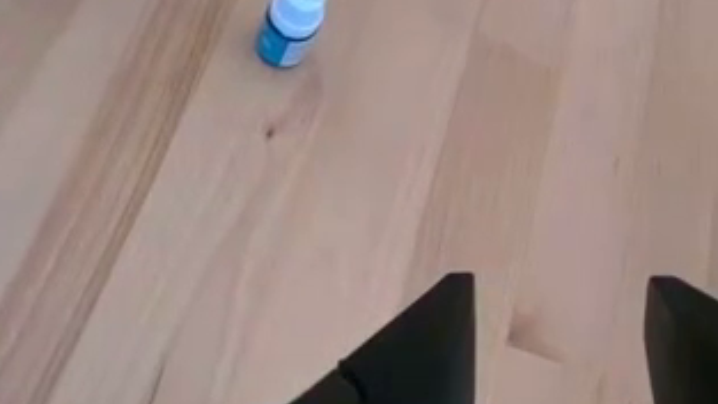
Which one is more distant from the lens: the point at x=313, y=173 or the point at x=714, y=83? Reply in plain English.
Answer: The point at x=714, y=83.
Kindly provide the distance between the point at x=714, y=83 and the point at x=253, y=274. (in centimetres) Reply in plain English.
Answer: 25.6 centimetres or so.
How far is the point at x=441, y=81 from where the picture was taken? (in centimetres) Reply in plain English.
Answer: The depth is 31.4 centimetres.
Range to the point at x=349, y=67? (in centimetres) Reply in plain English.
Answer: Roughly 30.3 centimetres.
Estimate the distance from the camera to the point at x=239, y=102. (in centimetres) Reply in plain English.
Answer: Roughly 28.5 centimetres.
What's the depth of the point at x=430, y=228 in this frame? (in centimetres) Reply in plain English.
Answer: Roughly 29.2 centimetres from the viewpoint.
